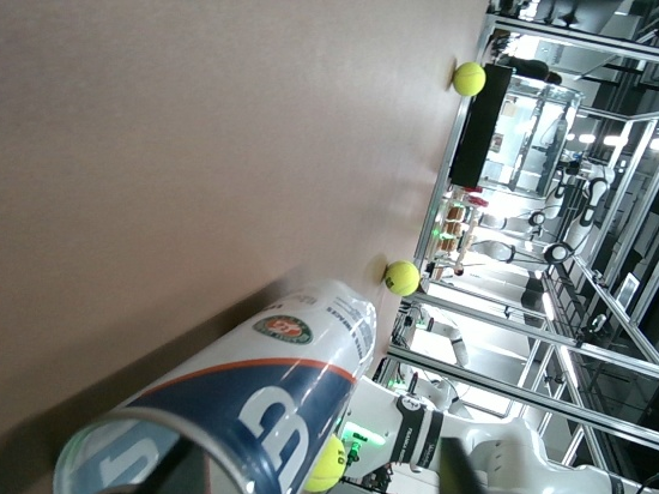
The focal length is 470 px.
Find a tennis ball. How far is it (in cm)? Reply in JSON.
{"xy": [330, 468], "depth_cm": 49.0}
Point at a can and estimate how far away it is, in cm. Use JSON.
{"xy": [260, 398], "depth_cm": 17.0}
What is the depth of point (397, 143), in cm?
58.4
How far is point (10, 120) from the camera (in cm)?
10.1
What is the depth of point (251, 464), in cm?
14.9
